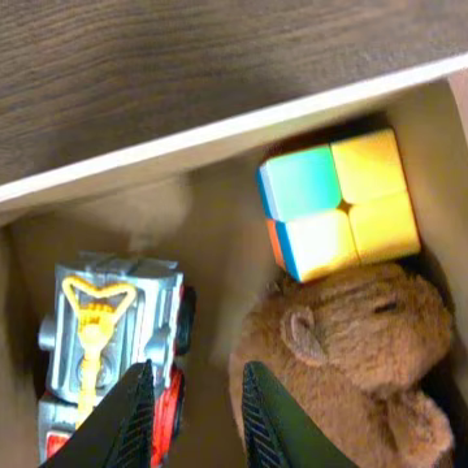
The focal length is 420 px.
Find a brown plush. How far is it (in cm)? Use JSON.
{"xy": [349, 333], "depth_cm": 14.6}
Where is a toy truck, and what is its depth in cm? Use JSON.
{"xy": [117, 325], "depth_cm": 14.4}
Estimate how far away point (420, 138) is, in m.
0.141
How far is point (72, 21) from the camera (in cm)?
21.3
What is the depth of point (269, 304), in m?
0.166
